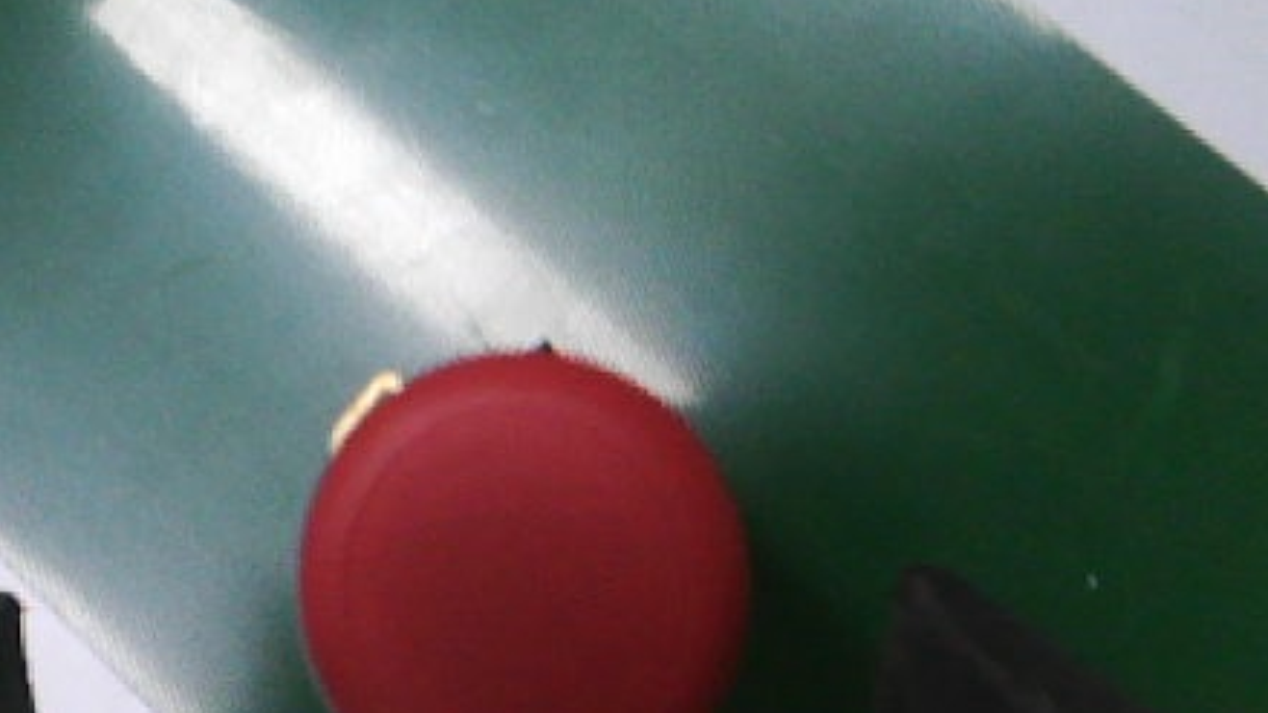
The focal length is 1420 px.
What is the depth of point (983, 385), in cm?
18.6
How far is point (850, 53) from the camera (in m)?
0.192
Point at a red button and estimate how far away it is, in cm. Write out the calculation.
Location: (527, 555)
Endpoints: (301, 587), (746, 587)
Span in the image = 746 - 301 = 445 px
True span ≈ 4.2 cm
Depth = focal length * true span / span in the image = 1420 * 4.2 / 445 = 13.4 cm
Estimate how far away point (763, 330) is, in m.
0.191
